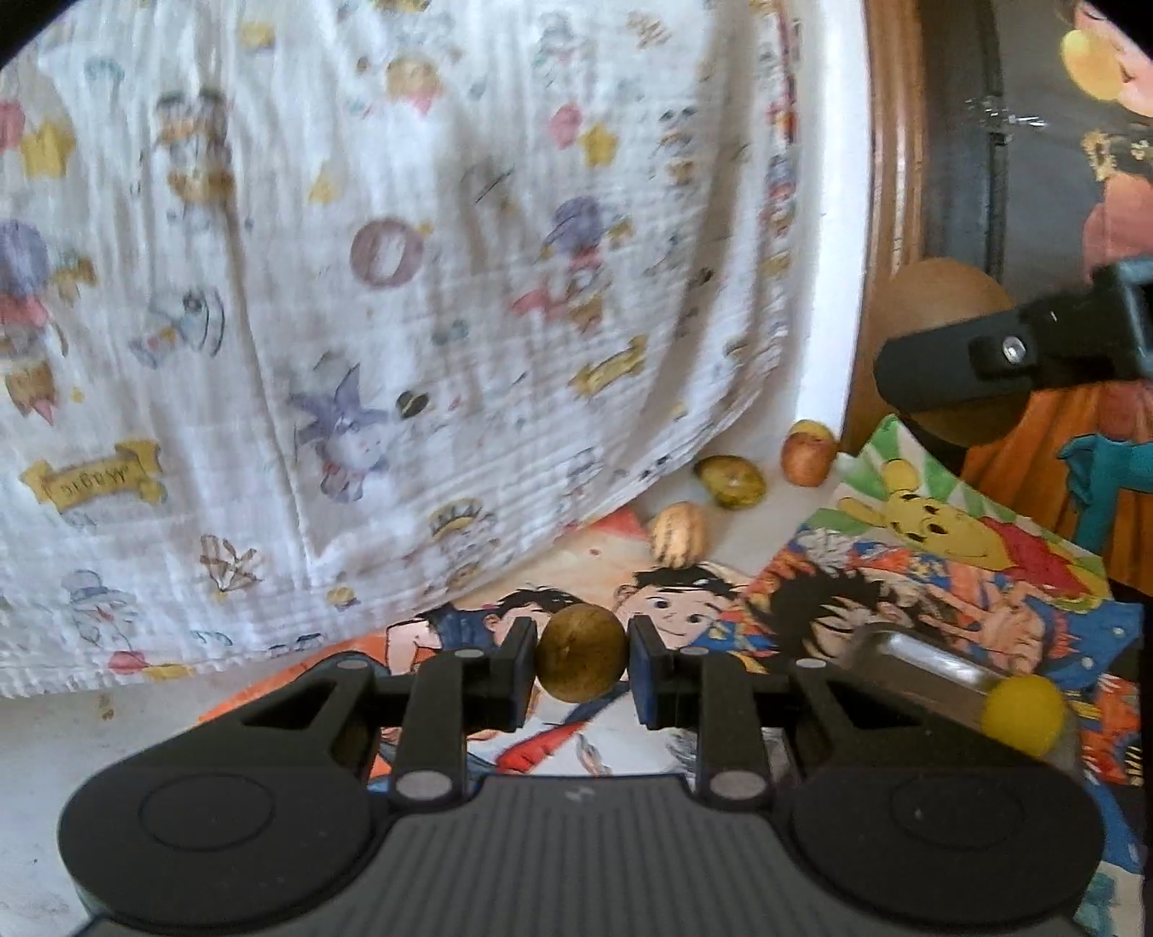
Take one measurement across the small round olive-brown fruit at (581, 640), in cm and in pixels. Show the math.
Actual size: about 2.8 cm
Edges: (581, 602), (581, 703)
Apparent size = 703 - 602 = 101 px
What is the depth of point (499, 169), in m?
0.240
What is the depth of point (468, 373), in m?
0.277
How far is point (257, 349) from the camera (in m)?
0.198
